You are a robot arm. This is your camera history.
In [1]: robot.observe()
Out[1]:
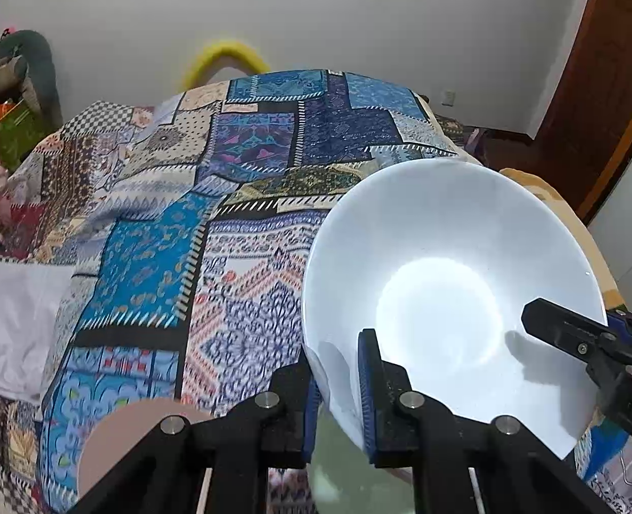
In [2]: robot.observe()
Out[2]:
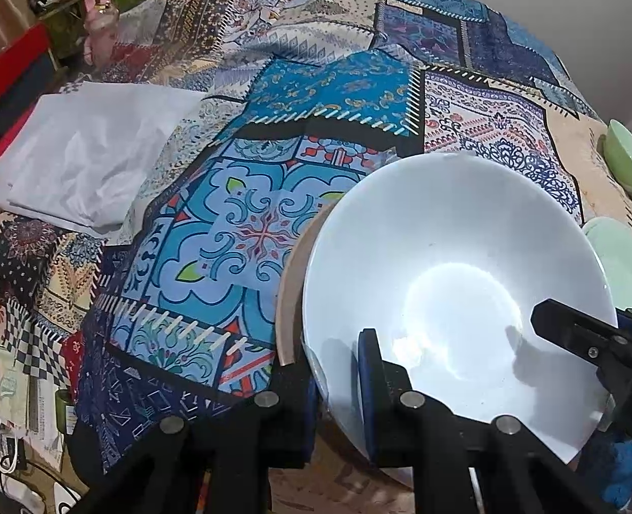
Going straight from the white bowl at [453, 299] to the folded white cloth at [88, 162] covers 53.5 centimetres.
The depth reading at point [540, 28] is 97.7 centimetres.
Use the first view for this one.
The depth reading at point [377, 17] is 116.5 centimetres.
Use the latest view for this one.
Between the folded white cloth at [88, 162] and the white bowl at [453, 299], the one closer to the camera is the white bowl.
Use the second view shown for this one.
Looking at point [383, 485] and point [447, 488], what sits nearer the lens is point [447, 488].
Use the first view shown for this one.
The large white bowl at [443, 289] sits 15.1 centimetres from the camera.
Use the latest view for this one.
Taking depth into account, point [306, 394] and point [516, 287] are 12.8 centimetres apart.
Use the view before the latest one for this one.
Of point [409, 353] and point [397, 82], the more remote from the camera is point [397, 82].
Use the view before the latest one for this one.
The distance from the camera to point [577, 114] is 134.2 centimetres.
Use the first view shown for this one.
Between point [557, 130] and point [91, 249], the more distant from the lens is point [557, 130].
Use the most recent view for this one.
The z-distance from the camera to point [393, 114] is 26.1 centimetres.
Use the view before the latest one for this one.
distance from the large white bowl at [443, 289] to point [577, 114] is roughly 224.8 centimetres
